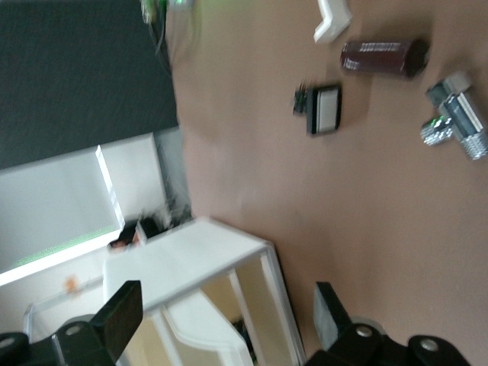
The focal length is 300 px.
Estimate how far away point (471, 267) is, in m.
0.241
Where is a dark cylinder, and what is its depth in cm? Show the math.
Position in the image: (380, 56)
Edge pixels: (341, 62), (426, 57)
Span in the image = √((426 − 341)² + (62 − 57)²) = 85 px
Actual span ≈ 6.4 cm
Distance = focal length × actual span ÷ span in the image = 300 × 6.4 ÷ 85 = 22.6 cm
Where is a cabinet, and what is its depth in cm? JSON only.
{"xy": [191, 258], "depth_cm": 56.2}
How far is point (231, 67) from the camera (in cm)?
47.4
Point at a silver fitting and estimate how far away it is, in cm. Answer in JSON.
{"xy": [457, 123], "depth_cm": 20.2}
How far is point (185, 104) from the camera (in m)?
0.714
